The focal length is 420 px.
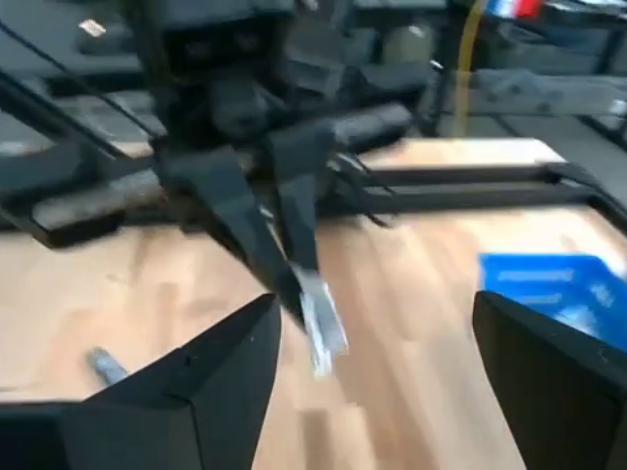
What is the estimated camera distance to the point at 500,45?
9.884 feet

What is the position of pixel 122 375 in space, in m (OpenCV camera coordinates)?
(-0.131, 0.097, 0.300)

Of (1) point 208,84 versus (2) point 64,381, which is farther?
(2) point 64,381

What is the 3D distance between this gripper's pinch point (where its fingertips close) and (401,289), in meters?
0.29

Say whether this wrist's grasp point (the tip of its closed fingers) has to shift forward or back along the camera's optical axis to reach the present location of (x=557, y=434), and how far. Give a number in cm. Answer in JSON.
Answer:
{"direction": "back", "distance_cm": 3.8}

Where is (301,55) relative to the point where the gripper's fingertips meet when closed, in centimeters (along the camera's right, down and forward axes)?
(-2.3, -9.2, 6.7)

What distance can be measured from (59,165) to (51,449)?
0.476ft

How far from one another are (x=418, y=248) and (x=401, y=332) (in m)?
0.11

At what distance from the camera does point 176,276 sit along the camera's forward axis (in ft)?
1.28

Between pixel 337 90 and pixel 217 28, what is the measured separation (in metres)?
0.06

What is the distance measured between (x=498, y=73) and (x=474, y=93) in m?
0.30

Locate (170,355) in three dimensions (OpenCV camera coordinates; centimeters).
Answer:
(-2.4, 2.0, 7.3)

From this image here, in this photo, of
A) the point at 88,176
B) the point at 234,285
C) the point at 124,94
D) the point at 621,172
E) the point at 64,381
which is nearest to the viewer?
the point at 88,176

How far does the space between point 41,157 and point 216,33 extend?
0.252ft

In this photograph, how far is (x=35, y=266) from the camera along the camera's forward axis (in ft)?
1.28

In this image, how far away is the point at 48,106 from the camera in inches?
14.26

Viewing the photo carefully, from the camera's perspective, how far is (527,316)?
0.09 m

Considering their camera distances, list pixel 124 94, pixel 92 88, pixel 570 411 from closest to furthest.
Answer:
pixel 570 411 < pixel 92 88 < pixel 124 94

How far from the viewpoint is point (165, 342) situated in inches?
13.08

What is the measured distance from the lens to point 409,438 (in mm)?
280

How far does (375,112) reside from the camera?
0.20 m

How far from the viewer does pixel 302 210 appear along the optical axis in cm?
17.3

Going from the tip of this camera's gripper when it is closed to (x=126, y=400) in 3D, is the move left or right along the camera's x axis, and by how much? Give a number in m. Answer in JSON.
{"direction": "left", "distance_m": 0.044}

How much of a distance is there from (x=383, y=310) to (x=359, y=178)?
7.06 inches

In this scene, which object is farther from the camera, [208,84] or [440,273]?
[440,273]

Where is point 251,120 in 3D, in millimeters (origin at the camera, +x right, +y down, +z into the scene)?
(-25, -47, 177)

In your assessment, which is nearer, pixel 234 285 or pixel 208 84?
pixel 208 84
